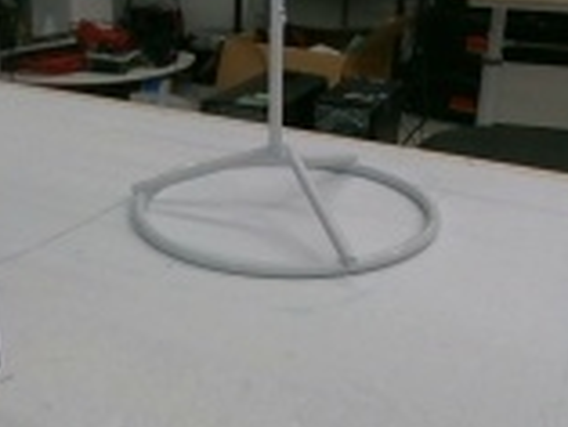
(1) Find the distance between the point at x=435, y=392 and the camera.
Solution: 234mm
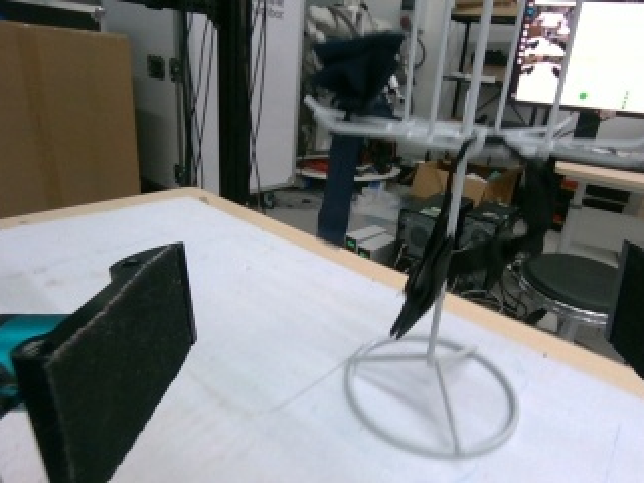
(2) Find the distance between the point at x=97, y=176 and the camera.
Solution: 1970mm
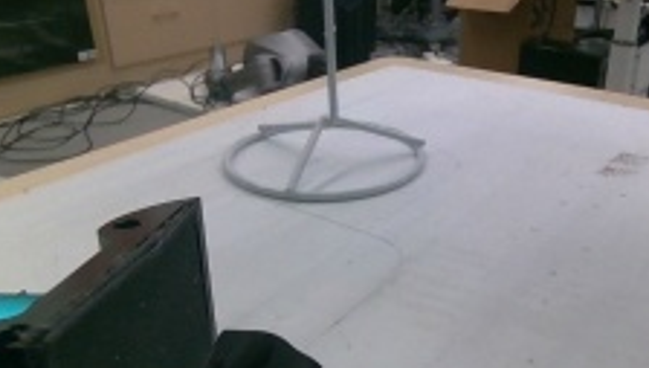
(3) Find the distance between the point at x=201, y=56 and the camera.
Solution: 3162mm
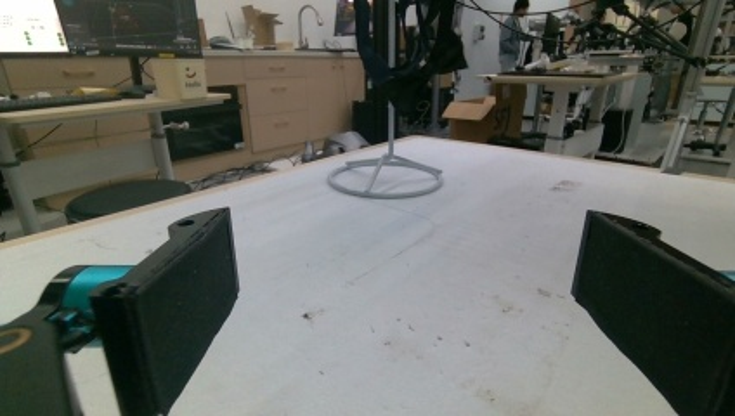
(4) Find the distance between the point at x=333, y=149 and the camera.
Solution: 2508mm
